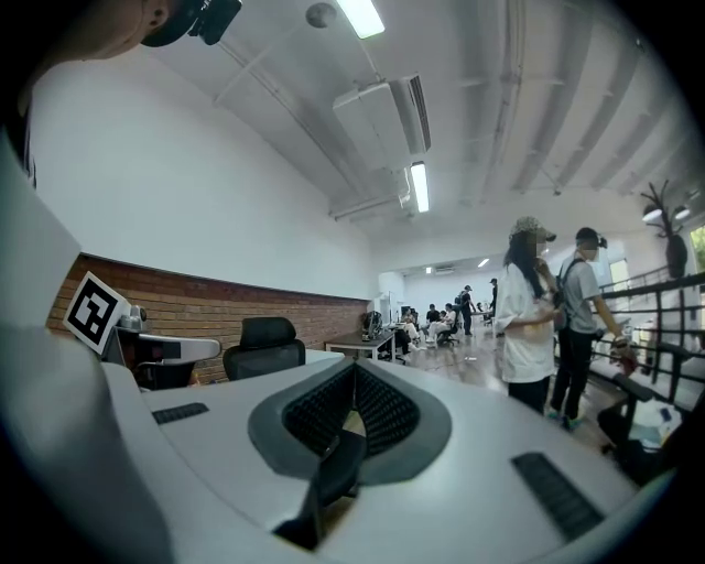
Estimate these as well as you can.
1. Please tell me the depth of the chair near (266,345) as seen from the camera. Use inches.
About 33.1in from the camera.
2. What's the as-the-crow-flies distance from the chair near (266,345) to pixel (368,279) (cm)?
About 304.9cm apart.
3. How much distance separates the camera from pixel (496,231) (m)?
Roughly 2.890m from the viewpoint.
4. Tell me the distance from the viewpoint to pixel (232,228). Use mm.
Roughly 1162mm from the viewpoint.
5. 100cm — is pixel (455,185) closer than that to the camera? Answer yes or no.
no
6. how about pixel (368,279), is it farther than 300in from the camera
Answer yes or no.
no
